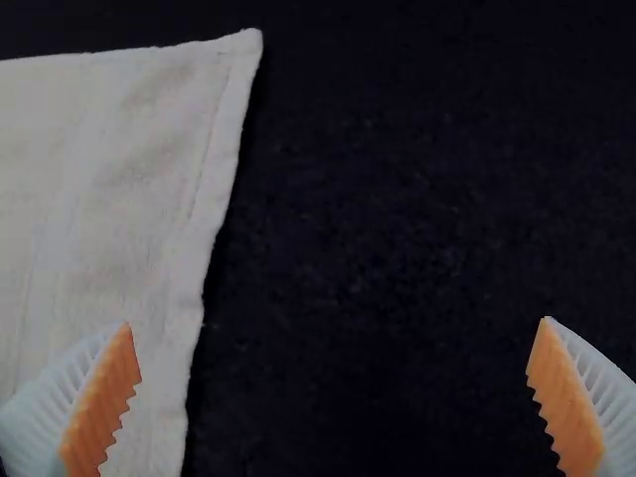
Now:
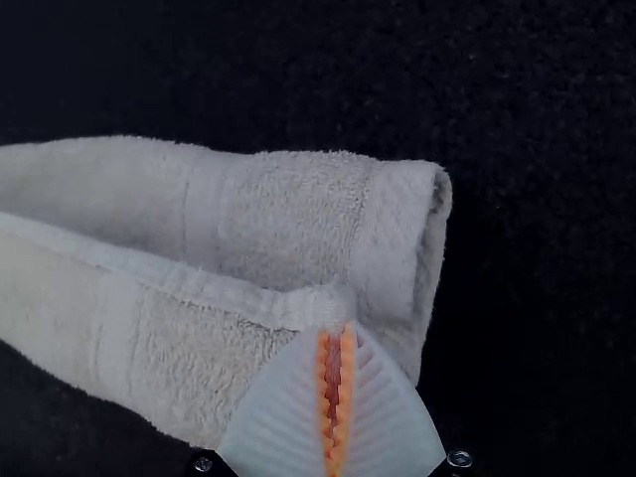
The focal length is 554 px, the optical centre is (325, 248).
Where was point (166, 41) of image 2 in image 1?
out of view
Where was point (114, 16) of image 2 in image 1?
out of view
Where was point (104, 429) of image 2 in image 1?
out of view
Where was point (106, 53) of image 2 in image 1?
out of view
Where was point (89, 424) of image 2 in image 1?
out of view
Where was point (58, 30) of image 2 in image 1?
out of view
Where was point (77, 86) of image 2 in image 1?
out of view
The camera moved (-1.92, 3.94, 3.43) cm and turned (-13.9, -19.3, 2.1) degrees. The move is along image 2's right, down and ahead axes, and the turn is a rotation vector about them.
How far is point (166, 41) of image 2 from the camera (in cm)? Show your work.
Match in image 1: out of view, so can't triangulate
Depth ~ 22.6 cm
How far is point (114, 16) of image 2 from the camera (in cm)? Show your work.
Match in image 1: out of view, so can't triangulate
Depth ~ 25.0 cm
